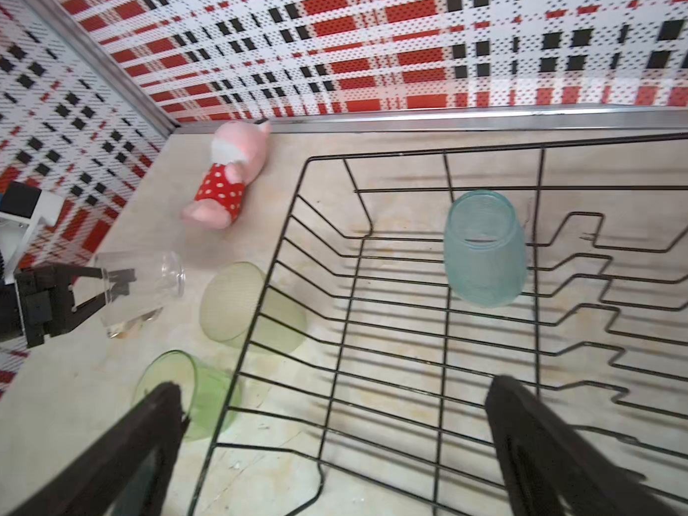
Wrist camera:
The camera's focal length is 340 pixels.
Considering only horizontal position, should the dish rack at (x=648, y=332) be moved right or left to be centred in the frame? left
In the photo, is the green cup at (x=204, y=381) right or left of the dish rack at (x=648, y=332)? left
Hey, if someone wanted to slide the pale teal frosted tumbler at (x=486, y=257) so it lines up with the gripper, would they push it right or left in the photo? left
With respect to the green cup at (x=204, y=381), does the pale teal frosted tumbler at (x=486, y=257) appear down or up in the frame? up
